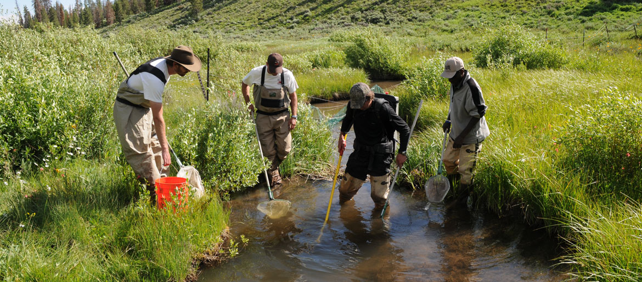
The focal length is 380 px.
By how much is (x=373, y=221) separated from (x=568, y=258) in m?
2.44

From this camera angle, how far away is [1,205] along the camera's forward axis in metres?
4.32

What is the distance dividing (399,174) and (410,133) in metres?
2.05

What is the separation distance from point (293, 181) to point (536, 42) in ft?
36.3

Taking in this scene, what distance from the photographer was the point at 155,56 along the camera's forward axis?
69.2 ft

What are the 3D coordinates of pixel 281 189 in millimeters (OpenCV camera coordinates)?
(-714, 871, 6777)

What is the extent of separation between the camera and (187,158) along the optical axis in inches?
219

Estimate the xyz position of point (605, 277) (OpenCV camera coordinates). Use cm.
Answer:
(239, 115, 317)

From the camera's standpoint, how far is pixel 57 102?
5828mm

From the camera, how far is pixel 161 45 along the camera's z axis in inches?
861

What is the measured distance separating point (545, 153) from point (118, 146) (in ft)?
21.6

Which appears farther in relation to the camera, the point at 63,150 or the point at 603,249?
the point at 63,150

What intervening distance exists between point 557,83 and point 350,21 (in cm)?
5633

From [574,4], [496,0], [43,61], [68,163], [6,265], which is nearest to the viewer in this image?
[6,265]

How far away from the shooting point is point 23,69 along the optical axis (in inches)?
234

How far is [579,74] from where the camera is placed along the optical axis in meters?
9.57

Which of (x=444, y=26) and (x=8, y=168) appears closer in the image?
(x=8, y=168)

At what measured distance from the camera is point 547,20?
3875 centimetres

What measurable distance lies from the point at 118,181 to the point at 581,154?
6044 mm

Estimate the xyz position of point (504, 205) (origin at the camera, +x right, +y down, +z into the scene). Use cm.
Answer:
(265, 93, 545)

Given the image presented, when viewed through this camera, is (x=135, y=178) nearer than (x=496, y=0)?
Yes

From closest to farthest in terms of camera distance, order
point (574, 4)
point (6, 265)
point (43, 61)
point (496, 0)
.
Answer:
point (6, 265) → point (43, 61) → point (574, 4) → point (496, 0)

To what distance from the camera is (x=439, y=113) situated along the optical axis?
8672 millimetres
